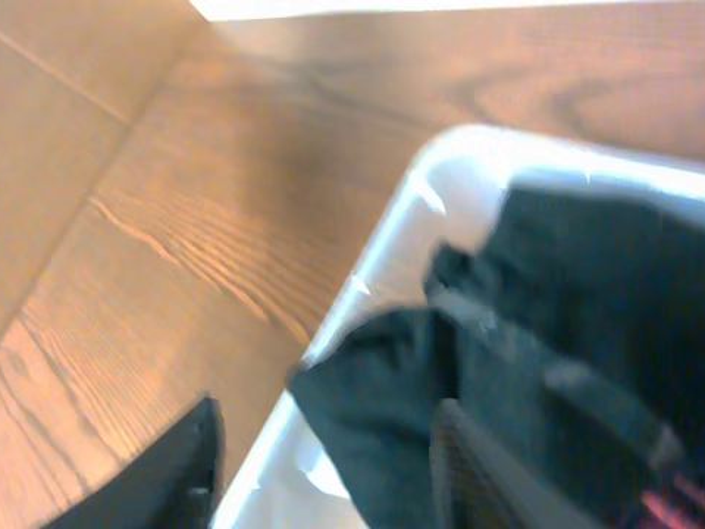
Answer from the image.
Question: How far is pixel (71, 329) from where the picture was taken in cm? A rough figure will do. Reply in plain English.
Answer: It's 59cm away.

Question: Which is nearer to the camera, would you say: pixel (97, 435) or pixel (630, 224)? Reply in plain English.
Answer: Pixel (630, 224) is closer to the camera.

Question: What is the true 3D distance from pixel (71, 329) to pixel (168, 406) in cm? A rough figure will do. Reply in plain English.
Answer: roughly 24cm

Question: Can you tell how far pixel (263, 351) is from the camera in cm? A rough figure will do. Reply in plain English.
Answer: Estimated at 41cm.

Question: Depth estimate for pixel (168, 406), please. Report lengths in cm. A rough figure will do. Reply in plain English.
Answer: 45cm or so.

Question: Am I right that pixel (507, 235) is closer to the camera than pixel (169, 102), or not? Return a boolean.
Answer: true

